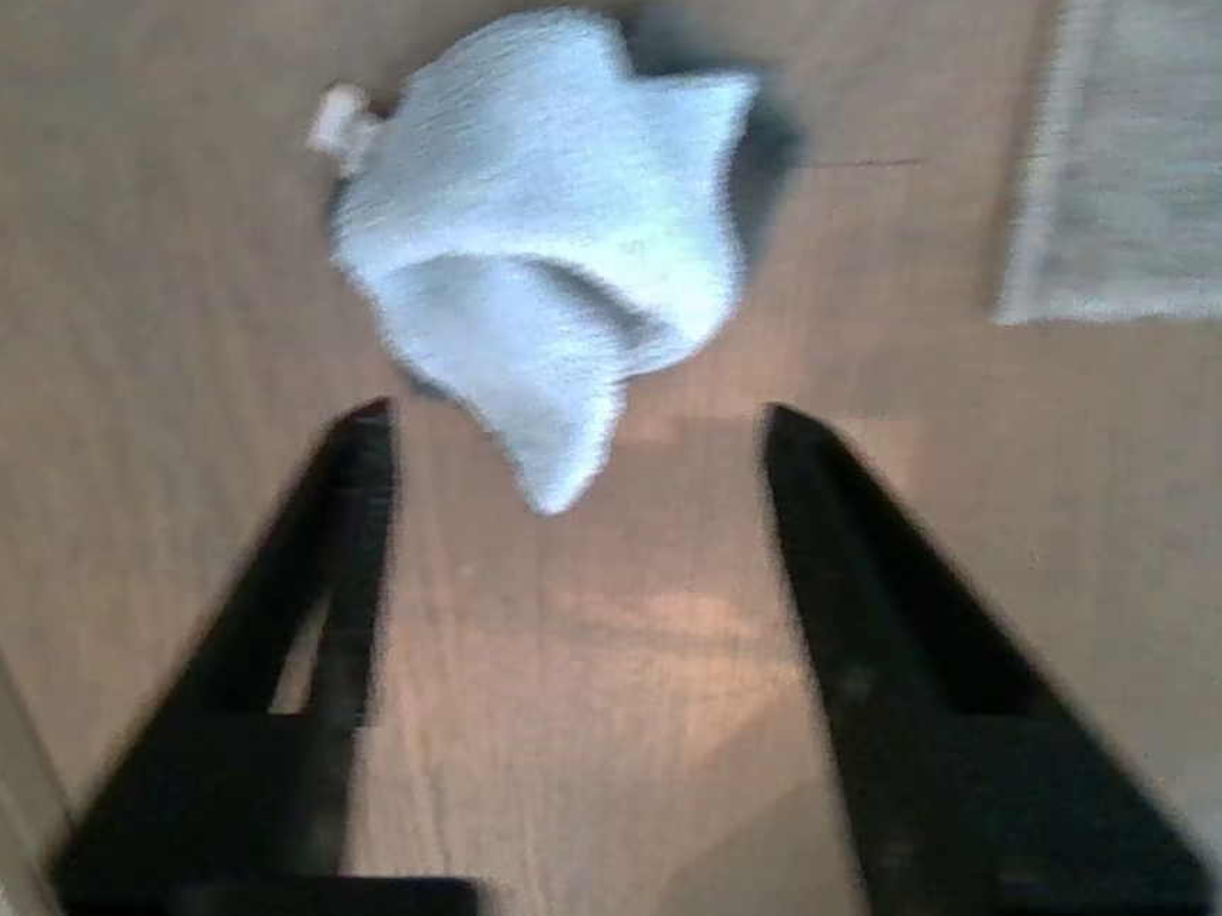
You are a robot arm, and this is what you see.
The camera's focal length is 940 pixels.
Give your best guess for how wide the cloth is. Approximately 105 mm.
